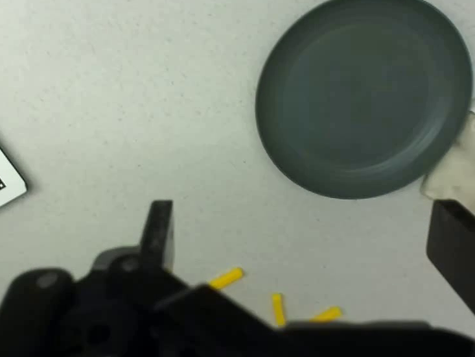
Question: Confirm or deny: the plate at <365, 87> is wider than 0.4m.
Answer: no

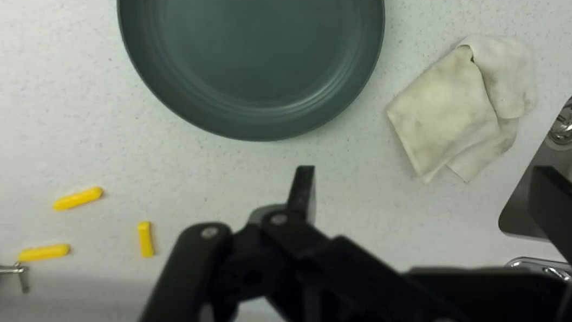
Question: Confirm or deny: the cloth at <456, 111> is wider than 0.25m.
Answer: no

